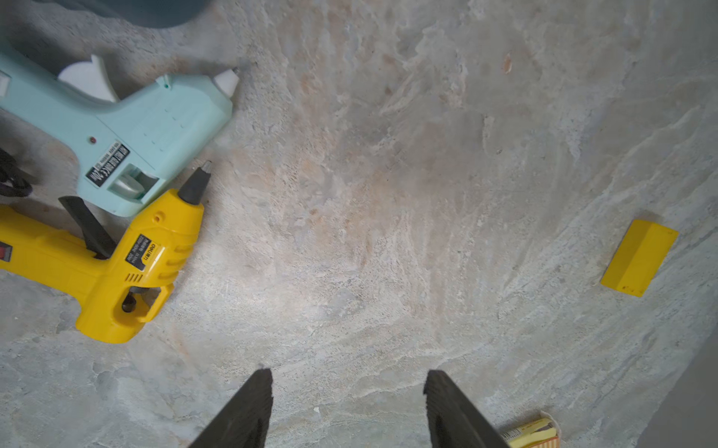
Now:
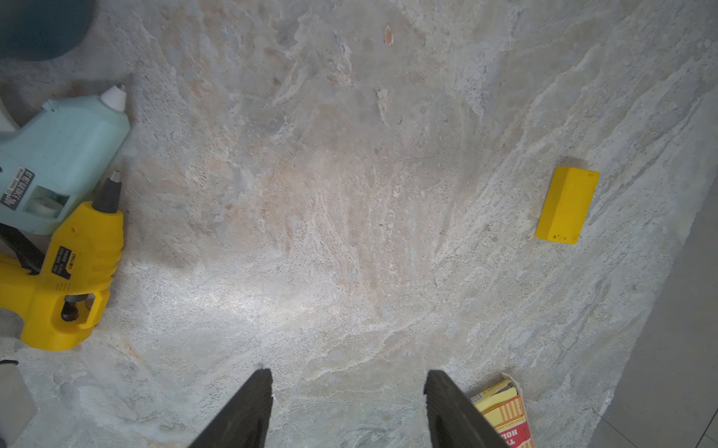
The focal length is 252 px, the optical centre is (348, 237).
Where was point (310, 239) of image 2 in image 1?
[387, 256]
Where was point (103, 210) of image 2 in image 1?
[187, 200]
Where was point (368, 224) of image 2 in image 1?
[446, 249]
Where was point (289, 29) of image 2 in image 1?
[412, 39]
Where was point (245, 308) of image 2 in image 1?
[308, 317]
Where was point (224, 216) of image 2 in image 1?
[306, 221]
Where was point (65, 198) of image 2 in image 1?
[153, 181]
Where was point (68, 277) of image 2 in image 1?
[142, 268]
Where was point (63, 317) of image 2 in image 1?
[123, 308]
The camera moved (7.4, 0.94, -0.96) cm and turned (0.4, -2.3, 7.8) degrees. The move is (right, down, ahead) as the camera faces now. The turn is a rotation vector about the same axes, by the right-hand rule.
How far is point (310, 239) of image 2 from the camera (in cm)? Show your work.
Match in image 1: (387, 256)
Lens distortion: small
Without the rotation = (387, 256) rotated by (-0.4, 2.3, -7.8) degrees = (400, 252)
Disparity in x = 400 - 310 = 90 px
Pixels from centre = 400 - 348 = 52 px
Depth = (focal length × move right - pixels from centre × move ahead) / disparity = (252 × 7.4 - 52 × (-0.96)) / 90 = (1864.8 - (-49.92)) / 90 = 1914.72 / 90 = 21.3 cm
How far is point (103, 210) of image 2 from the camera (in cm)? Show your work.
Match in image 1: (187, 200)
Lens distortion: small
Without the rotation = (187, 200) rotated by (-0.4, 2.3, -7.8) degrees = (198, 224)
Disparity in x = 198 - 103 = 95 px
Pixels from centre = 198 - 348 = -150 px
Depth = (focal length × move right - pixels from centre × move ahead) / disparity = (252 × 7.4 - (-150) × (-0.96)) / 95 = (1864.8 - 144) / 95 = 1720.8 / 95 = 18.1 cm
